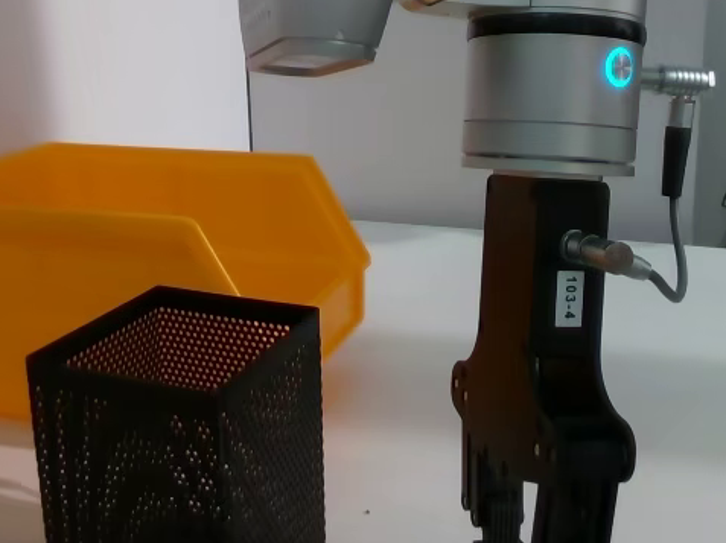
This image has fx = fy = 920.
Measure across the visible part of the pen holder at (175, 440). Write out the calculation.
Physical span ≈ 9.8 cm
Edge pixels: (32, 416), (321, 416)
Span in the image = 321 - 32 = 289 px
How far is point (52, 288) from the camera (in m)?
0.449
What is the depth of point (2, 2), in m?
0.558
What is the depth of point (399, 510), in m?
0.404
